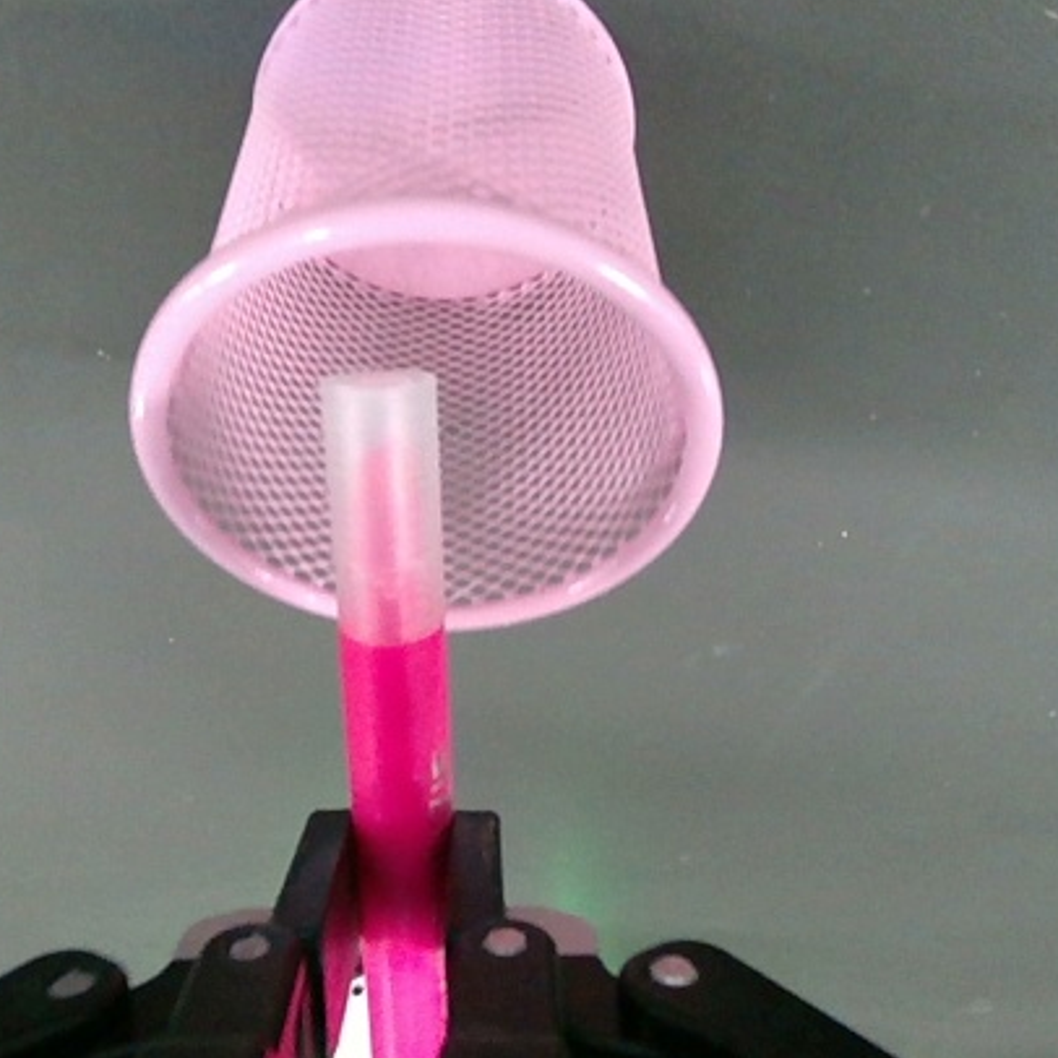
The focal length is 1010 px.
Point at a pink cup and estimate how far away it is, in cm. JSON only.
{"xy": [436, 105], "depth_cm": 15.2}
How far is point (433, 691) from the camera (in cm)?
14.2
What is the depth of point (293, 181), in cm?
14.2
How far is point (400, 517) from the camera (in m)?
0.13
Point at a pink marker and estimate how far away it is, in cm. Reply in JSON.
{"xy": [394, 676], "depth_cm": 13.8}
